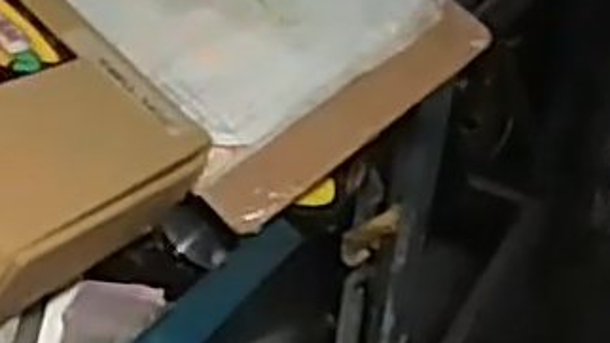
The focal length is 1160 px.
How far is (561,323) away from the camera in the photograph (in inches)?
97.21

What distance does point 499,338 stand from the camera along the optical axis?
97.53 inches

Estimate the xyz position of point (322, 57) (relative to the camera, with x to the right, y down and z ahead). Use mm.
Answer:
(12, -77, 790)

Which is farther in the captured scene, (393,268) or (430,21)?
(393,268)

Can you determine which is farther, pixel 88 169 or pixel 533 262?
pixel 533 262

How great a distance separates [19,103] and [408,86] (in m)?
0.279

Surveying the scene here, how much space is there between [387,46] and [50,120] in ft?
0.851

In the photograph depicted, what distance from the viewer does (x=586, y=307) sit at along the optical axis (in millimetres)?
2435

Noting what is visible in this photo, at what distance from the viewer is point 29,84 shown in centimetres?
64.2

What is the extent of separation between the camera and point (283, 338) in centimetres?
160.8

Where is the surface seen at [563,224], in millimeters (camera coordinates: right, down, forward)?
(505, 103, 2346)

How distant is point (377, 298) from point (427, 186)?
0.117 meters

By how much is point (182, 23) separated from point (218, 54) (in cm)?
3.9

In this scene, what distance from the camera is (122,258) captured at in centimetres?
71.5

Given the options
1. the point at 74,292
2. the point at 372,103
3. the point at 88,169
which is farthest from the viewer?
the point at 372,103

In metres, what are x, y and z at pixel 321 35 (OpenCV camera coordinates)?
(0.011, -0.094, 0.802)

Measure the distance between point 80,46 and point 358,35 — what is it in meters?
0.199

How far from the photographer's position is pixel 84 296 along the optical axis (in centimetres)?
68.6

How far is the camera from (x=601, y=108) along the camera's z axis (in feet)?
7.230

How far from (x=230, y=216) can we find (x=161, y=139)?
81 mm

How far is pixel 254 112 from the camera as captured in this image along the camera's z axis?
30.24 inches

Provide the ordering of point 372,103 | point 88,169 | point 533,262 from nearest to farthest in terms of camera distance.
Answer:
point 88,169 < point 372,103 < point 533,262

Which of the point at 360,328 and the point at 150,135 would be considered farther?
the point at 360,328
